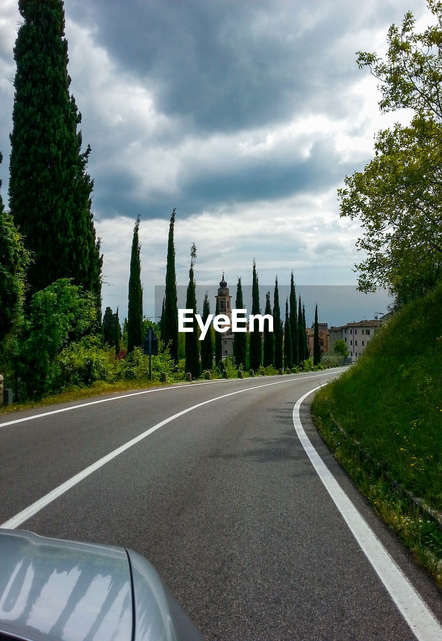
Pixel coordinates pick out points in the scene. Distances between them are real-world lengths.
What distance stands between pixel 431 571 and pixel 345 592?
856mm

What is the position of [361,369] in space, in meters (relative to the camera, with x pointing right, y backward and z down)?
(5.01, -16.30, 1.74)

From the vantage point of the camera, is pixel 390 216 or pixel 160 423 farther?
pixel 390 216

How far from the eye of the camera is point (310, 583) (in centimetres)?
318

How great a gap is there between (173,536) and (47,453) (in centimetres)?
378

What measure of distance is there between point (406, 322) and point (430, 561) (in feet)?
49.4

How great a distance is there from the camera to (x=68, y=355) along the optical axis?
1884 cm

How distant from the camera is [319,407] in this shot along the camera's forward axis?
13.8 meters

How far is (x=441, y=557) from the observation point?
3.70 meters

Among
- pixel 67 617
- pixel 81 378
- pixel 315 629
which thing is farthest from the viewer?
pixel 81 378

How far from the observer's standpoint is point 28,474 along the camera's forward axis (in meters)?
5.86

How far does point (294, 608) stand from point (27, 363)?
15.3 meters

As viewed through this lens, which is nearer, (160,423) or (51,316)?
(160,423)

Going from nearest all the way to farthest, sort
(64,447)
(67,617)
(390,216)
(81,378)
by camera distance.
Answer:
(67,617)
(64,447)
(390,216)
(81,378)

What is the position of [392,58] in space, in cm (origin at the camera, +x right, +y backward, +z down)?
(518, -1384, -792)

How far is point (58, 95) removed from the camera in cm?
2161

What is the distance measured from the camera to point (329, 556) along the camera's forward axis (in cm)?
365

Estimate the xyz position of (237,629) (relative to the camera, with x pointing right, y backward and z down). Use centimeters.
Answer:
(10, -263, 178)

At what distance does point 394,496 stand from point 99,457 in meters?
4.17

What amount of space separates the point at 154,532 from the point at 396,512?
257cm

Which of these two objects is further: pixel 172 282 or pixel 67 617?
pixel 172 282

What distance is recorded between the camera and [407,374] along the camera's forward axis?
1180 cm

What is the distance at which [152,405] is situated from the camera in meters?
14.3
